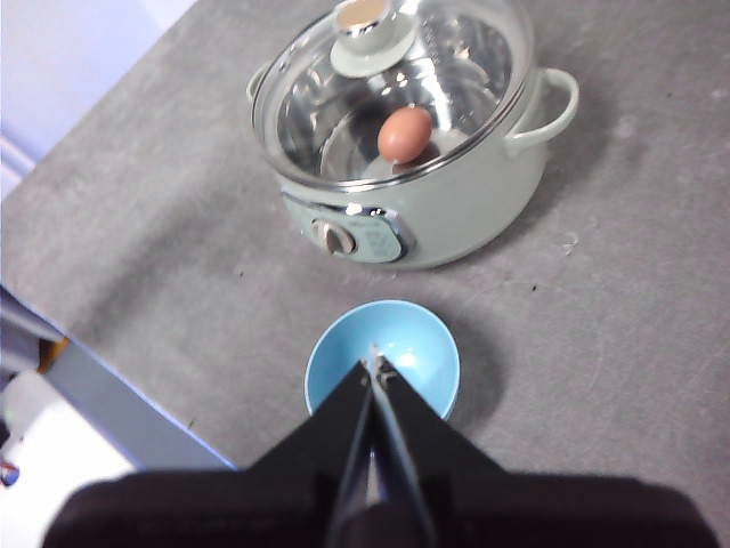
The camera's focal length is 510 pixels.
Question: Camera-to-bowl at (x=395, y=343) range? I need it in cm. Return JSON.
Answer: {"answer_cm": 43.2}

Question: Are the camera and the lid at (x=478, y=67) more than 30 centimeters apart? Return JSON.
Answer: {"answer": true}

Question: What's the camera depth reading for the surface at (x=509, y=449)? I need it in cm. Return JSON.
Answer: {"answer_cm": 37.8}

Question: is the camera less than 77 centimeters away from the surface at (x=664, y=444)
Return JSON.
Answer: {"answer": true}

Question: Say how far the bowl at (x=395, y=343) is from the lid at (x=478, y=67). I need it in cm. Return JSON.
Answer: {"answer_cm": 26.5}

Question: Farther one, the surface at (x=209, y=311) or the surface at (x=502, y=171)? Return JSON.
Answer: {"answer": "surface at (x=209, y=311)"}

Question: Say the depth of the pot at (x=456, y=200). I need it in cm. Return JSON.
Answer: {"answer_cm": 38.6}

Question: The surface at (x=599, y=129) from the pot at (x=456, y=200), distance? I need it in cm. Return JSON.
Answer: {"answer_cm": 20.5}

